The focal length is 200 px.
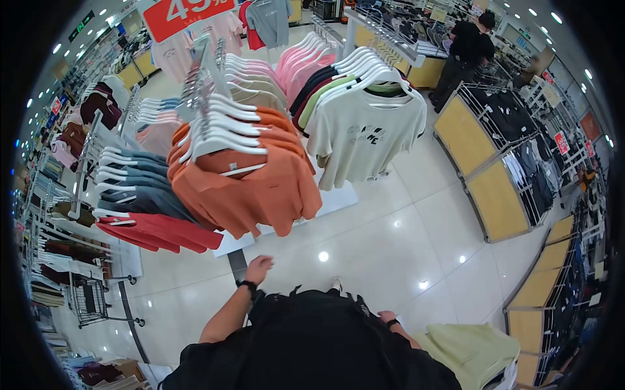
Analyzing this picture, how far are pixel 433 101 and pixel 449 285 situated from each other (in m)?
2.293

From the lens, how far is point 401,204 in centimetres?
172.4

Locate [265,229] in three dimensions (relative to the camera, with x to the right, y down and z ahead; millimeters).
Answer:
(-415, 226, 1567)

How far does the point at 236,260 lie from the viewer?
151.6cm

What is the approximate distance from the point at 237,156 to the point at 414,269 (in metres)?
1.683

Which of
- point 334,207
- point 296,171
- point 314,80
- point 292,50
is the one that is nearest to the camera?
point 296,171

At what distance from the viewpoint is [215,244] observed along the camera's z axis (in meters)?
0.774

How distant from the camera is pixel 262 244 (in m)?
1.571

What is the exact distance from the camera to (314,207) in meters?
0.820

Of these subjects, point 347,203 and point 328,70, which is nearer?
point 328,70

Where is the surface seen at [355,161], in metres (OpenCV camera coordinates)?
(0.168, -0.175, 0.851)

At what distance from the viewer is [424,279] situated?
1510 millimetres

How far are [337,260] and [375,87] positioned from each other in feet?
4.878

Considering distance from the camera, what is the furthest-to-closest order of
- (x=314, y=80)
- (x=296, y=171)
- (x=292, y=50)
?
(x=292, y=50), (x=314, y=80), (x=296, y=171)

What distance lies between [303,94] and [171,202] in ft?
1.894

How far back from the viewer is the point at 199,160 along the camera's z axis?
0.410 m

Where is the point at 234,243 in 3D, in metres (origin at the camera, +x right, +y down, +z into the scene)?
(-0.675, 0.348, 1.513)

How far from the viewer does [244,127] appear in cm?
44.3

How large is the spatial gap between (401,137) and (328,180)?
375 mm

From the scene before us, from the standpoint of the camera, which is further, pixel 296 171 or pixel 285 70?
pixel 285 70

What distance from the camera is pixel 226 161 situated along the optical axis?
1.475 feet

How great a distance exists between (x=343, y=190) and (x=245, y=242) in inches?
35.18

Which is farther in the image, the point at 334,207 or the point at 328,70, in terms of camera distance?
the point at 334,207
